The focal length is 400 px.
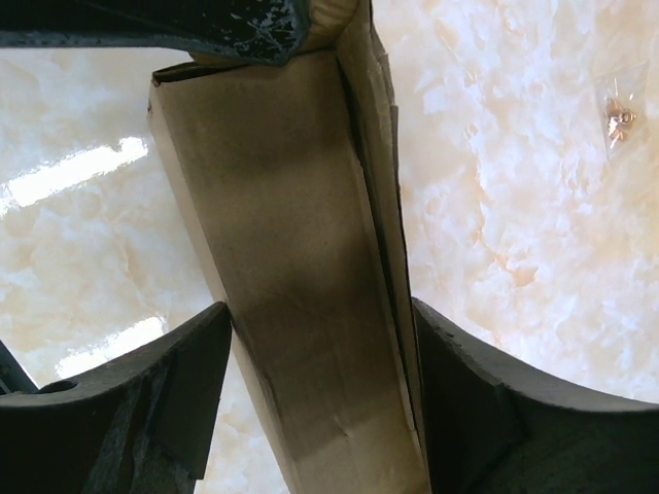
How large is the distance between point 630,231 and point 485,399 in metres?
0.299

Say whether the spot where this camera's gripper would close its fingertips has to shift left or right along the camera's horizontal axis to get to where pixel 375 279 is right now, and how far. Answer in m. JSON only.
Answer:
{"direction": "right", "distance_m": 0.018}

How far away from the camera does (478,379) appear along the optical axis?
79 millimetres

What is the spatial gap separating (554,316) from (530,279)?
41 millimetres

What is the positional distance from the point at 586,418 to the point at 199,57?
97 millimetres

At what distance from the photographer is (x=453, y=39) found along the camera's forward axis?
0.722 feet

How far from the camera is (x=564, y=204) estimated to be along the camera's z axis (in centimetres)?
27.1

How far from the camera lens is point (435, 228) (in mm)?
242

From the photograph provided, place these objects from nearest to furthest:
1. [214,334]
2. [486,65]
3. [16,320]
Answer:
[214,334], [16,320], [486,65]

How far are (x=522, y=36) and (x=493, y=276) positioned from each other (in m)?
0.146

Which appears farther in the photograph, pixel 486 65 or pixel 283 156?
pixel 486 65

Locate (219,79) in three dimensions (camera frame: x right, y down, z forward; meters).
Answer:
(-0.027, -0.042, 0.099)

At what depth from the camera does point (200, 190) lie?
0.105 metres

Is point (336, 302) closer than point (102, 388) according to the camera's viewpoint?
No

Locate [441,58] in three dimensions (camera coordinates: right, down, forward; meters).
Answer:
(0.061, -0.106, 0.220)

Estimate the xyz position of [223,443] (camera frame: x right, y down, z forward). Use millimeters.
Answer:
(-60, 110, 229)

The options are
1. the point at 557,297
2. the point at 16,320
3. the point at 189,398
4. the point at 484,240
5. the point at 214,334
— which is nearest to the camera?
the point at 189,398

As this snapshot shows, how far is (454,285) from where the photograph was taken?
0.840 feet

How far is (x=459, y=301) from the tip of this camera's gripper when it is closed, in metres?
0.142

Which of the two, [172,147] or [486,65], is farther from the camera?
[486,65]

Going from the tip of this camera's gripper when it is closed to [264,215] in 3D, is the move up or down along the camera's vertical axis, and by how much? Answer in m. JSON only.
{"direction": "up", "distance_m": 0.030}

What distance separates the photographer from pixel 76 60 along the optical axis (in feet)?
0.552

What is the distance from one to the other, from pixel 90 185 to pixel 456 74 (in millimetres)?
197

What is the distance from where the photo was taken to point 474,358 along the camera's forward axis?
0.089 meters

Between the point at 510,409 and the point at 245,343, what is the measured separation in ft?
0.252

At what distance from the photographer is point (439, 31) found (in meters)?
0.216

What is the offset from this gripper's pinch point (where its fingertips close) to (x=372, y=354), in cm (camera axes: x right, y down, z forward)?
(1.8, 1.4, -1.6)
